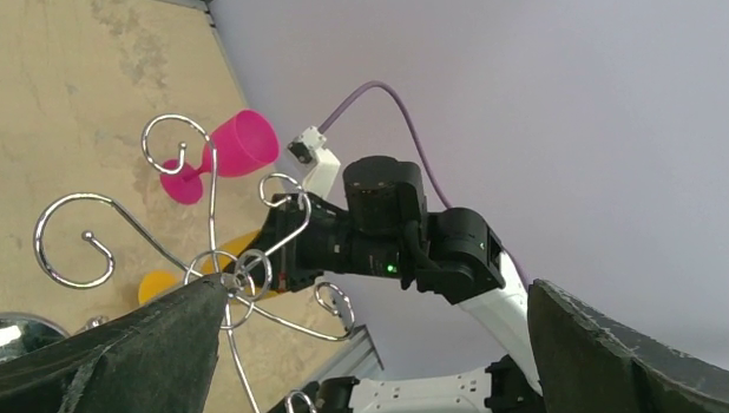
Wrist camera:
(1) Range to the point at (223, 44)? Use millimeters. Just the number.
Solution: 1039
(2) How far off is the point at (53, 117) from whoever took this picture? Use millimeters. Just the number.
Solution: 670
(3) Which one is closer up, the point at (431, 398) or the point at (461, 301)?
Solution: point at (461, 301)
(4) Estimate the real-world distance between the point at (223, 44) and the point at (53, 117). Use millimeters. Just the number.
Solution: 441
